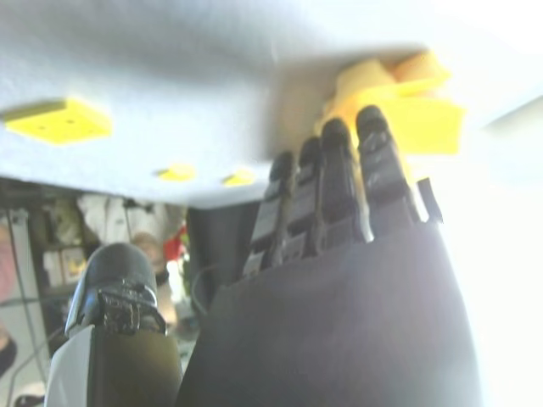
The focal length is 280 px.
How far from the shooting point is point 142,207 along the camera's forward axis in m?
0.839

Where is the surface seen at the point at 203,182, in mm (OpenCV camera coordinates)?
(-129, -50, 412)

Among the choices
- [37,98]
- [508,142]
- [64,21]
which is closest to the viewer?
[64,21]

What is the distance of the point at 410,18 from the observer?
15.3 centimetres

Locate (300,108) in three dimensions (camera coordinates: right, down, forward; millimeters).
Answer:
(9, -93, 240)

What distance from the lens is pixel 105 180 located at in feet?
0.988

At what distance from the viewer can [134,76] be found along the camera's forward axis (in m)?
0.149

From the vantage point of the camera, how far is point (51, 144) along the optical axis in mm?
198

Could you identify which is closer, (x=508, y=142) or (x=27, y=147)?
(x=27, y=147)

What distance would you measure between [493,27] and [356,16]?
0.108 meters

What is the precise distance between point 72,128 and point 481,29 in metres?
0.268

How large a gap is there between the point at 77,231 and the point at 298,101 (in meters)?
1.238

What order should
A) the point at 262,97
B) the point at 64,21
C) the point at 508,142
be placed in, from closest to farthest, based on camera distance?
the point at 64,21, the point at 262,97, the point at 508,142

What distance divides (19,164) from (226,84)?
7.15 inches

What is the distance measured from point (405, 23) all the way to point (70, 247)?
54.73 inches

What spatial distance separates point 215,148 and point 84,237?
1122 millimetres

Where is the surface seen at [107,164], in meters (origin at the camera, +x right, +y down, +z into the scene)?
(-0.171, -0.049, 0.260)

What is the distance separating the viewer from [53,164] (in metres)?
0.229

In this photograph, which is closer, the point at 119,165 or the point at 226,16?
the point at 226,16

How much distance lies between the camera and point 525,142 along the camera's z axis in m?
0.367

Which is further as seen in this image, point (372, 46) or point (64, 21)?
point (372, 46)

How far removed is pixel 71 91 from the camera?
0.148 m

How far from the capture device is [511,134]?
37.8 centimetres
